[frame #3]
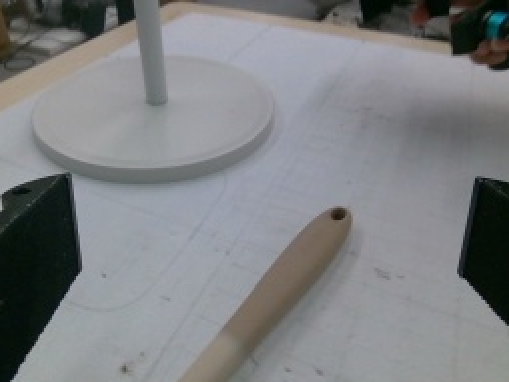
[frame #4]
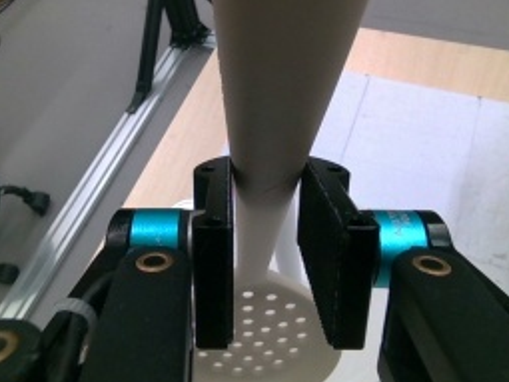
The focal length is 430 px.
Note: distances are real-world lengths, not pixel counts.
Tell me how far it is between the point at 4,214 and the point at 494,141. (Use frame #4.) 126.0 cm
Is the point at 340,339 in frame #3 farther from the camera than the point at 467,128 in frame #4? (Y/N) N
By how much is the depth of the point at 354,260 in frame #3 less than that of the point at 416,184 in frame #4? 19.5 cm
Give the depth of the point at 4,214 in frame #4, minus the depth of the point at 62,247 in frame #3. 115.2 cm
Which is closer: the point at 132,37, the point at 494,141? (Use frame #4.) the point at 494,141
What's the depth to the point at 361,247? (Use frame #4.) 7.9 cm
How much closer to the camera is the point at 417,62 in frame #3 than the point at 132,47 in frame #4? 103.4 cm
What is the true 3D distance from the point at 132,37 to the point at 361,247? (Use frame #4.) 166.5 cm
